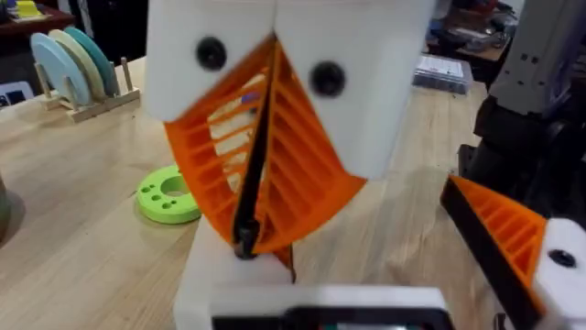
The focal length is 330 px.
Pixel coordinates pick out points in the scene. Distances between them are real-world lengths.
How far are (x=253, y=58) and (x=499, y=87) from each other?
1.197 ft

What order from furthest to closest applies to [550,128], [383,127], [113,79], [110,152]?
[113,79], [110,152], [550,128], [383,127]

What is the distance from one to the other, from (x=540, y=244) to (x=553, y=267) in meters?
0.015

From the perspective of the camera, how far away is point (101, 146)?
18.65 inches

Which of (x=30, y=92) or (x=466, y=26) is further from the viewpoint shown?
(x=466, y=26)

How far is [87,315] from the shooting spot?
28.0cm

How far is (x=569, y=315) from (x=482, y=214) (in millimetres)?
60

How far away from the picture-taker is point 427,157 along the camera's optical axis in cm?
54.1

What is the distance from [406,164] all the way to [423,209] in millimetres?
101

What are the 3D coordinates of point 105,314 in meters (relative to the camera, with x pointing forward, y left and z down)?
(0.282, 0.157, 0.124)

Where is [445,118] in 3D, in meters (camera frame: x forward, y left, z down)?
(0.668, -0.311, -0.099)

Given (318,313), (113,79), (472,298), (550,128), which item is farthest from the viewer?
(113,79)

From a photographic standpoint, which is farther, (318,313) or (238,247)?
(238,247)

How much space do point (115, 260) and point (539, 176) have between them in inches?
19.07

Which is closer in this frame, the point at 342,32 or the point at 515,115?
the point at 342,32

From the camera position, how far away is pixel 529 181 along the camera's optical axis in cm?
40.7

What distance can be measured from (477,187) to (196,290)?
6.18 inches

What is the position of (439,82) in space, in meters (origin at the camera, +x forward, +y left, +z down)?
(0.786, -0.352, -0.203)

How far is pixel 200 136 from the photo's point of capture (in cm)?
15.0

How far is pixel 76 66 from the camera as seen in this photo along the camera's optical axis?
0.483 meters

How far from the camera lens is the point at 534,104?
0.360m

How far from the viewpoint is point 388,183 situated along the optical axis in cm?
47.3

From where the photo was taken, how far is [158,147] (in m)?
0.488
